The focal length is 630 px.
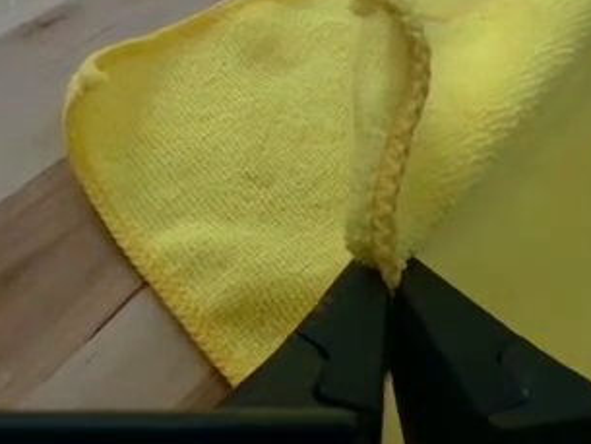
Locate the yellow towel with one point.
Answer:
(489, 156)

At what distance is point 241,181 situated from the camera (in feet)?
0.624

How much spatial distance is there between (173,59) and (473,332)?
154mm

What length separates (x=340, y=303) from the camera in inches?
3.33

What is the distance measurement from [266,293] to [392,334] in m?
0.091

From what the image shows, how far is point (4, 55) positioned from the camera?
0.612 feet

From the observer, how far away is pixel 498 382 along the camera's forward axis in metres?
0.063

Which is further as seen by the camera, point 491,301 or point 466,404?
point 491,301

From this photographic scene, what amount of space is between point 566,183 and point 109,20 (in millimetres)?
167

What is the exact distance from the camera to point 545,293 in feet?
0.657

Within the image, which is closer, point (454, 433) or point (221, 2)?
point (454, 433)

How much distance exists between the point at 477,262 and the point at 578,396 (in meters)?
0.141

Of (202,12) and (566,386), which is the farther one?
(202,12)

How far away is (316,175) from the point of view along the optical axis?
0.198 metres

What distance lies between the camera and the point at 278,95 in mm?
207

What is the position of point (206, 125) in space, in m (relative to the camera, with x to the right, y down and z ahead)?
(-0.027, -0.030, 0.195)

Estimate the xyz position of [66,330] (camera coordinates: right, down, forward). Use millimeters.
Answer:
(-56, 26, 161)

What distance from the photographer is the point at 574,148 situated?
229 mm
